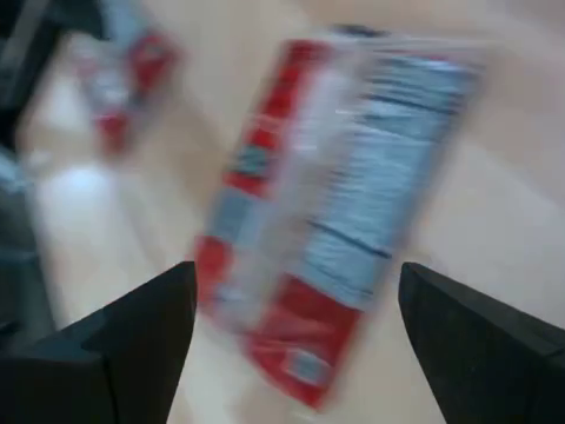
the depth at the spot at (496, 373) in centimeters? 7.0
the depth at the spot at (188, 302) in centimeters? 9.3
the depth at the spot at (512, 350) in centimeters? 6.6
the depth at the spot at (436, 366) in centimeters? 8.9
